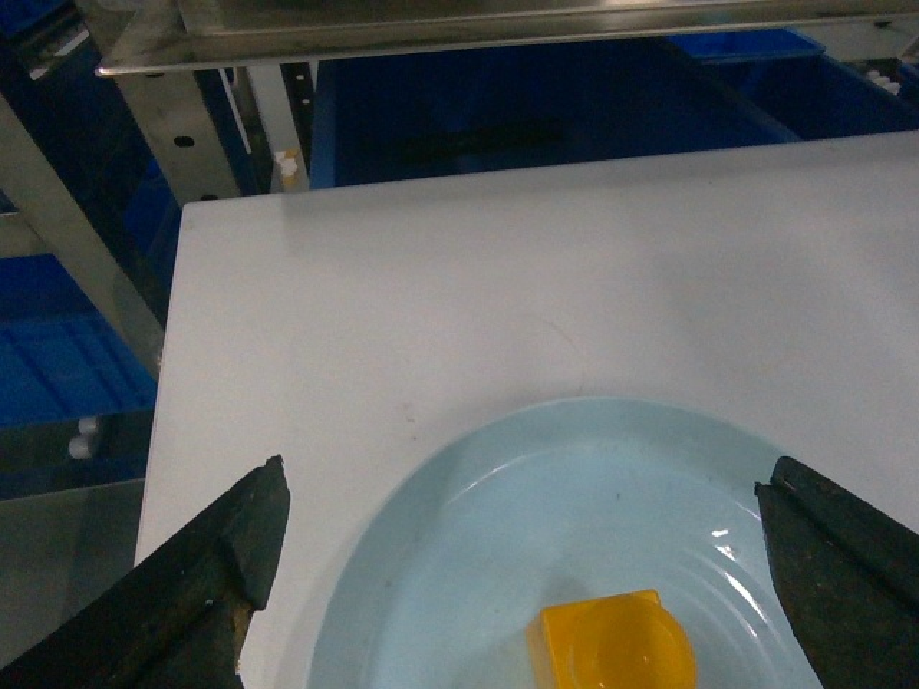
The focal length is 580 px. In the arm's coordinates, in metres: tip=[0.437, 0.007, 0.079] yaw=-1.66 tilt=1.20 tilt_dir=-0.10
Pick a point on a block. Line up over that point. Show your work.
Block: at (615, 648)
Spot straight below the gripper: (502, 627)
Error right in the picture ~ 0.022 m
Error up in the picture ~ -0.016 m
Picture right, in the arm's axes = (cos(yaw), sin(yaw)) = (cos(-1.66), sin(-1.66)) = (-0.089, -0.996)
Picture up, in the arm's axes = (-sin(yaw), cos(yaw)) = (0.996, -0.089)
Move = error right * picture right + error up * picture up = 0.022 * (-0.089, -0.996) + (-0.016) * (0.996, -0.089) = (-0.018, -0.020) m
New position = tip + move = (0.437, 0.007) + (-0.018, -0.020) = (0.419, -0.013) m
Distance to move = sqrt((-0.018)**2 + (-0.020)**2) = 0.027 m
Lined up before moving (within 0.02 m)? 0.027 >= 0.02, so no
